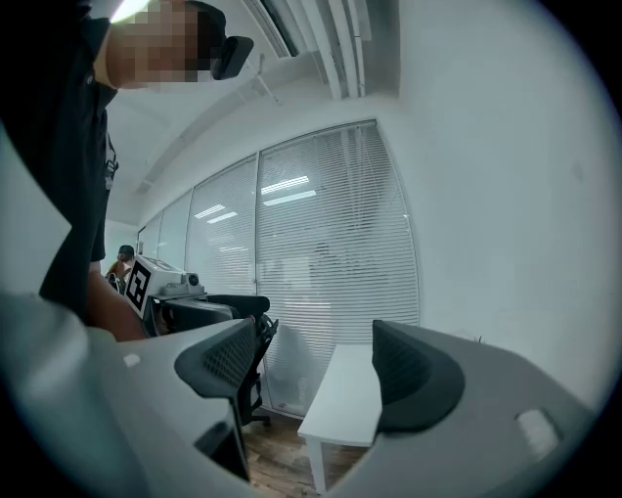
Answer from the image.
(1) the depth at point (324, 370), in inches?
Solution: 33.1
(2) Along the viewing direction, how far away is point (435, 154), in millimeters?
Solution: 768
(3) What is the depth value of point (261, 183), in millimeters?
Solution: 1205
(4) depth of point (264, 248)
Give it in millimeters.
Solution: 1099
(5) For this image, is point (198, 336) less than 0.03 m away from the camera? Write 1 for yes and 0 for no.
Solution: 0
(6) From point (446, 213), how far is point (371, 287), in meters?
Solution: 0.678
